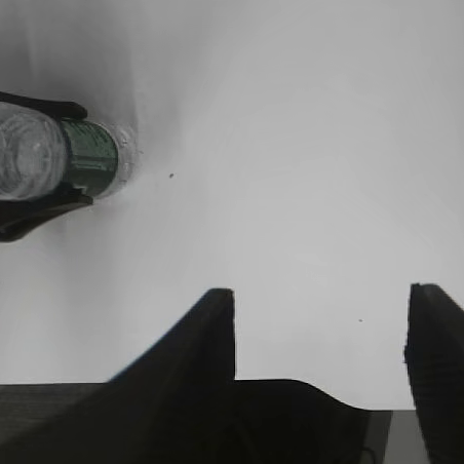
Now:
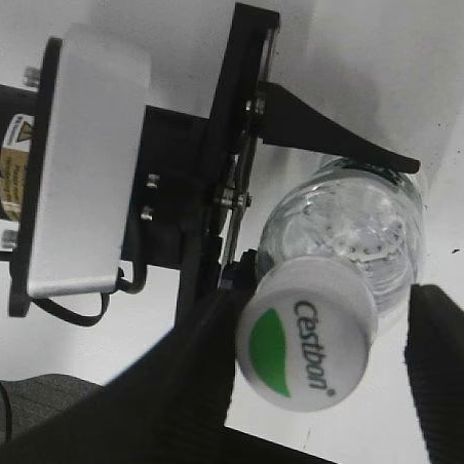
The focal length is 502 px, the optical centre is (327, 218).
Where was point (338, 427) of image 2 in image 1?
hidden
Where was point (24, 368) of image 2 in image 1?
out of view
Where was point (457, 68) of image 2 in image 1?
[121, 53]
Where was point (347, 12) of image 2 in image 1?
[48, 46]
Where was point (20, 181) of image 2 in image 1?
out of view
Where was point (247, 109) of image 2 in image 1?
out of view
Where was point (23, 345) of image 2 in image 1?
out of view
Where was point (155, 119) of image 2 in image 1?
out of view
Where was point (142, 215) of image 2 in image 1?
out of view
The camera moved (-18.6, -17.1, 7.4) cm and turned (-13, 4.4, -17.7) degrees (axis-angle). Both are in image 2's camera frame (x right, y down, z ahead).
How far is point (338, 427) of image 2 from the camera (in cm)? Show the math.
Match in image 1: hidden, so can't triangulate
Depth by eye: about 32.1 cm
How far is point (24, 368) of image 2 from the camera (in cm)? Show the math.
Match in image 1: out of view, so can't triangulate
Depth by eye: about 36.0 cm
